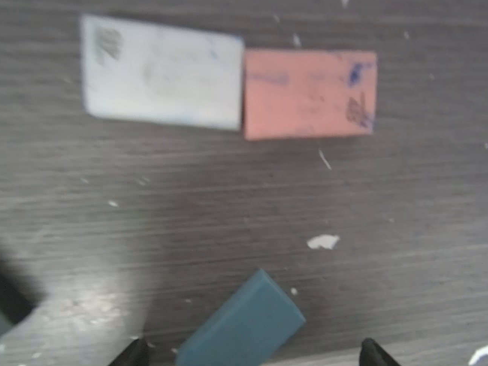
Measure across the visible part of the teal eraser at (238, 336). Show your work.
True size ≈ 2.5 cm
Edges: (215, 312), (264, 362)
Size in the image = √((264 − 215)² + (362 − 312)²) = 70 px
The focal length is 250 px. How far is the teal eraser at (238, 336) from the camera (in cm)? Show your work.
Depth = focal length × true size / size in the image = 250 × 2.5 / 70 = 8.9 cm
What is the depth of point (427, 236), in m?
0.105
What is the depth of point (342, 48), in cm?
8.6
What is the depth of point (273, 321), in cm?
9.2
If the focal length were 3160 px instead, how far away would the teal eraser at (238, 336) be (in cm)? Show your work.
Depth = focal length × true size / size in the image = 3160 × 2.5 / 70 = 112.9 cm
